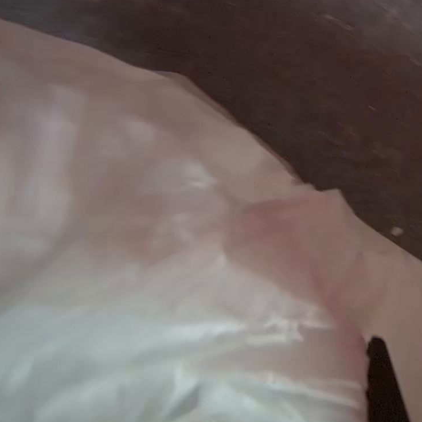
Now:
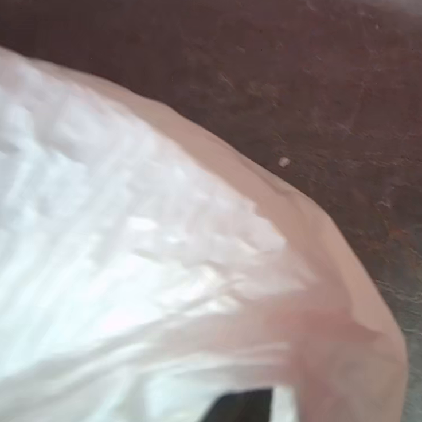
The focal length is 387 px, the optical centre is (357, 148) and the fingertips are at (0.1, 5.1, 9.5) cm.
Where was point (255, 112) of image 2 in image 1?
[376, 173]
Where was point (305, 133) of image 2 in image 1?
[421, 208]
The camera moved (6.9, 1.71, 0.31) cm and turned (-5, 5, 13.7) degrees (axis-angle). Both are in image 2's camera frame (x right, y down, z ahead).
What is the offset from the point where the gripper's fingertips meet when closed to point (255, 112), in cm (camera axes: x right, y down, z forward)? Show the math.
In image 1: (376, 173)
Lens distortion: small
Without the rotation = (376, 173) rotated by (5, -5, -13.7) degrees = (344, 138)
Disparity in x = 344 - 255 = 89 px
Pixels from centre = 344 - 357 = -13 px
Depth = (focal length * move right - pixels from centre * move ahead) / disparity = (387 * 6.9 - (-13) * 0.31) / 89 = (2670.3 - (-4.03)) / 89 = 2674.33 / 89 = 30.0 cm
Right of the camera ≈ -7.9 cm
Down from the camera ≈ -2.6 cm
From the fingertips = (right, down, depth) - fingertips = (-7.9, -2.6, 30.0) - (0.1, 5.1, 9.5) = (-8.0, -7.7, 20.5) cm
Is that point where the fingertips would close? no
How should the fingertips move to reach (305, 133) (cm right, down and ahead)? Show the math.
In image 1: (421, 208)
Lens distortion: small
Without the rotation = (421, 208) rotated by (5, -5, -13.7) degrees = (395, 161)
Disparity in x = 395 - 305 = 90 px
Pixels from centre = 395 - 357 = 38 px
Depth = (focal length * move right - pixels from centre * move ahead) / disparity = (387 * 6.9 - 38 * 0.31) / 90 = (2670.3 - 11.78) / 90 = 2658.52 / 90 = 29.5 cm
Right of the camera = (x - centre x) * depth / focal length = (305 - 357) * 29.5 / 387 = -4.0 cm
Down from the camera = (y - centre y) * depth / focal length = (133 - 148) * 29.5 / 387 = -1.1 cm
From the fingertips = (right, down, depth) - fingertips = (-4.0, -1.1, 29.5) - (0.1, 5.1, 9.5) = (-4.1, -6.2, 20.0) cm
Is that point where the fingertips would close? no
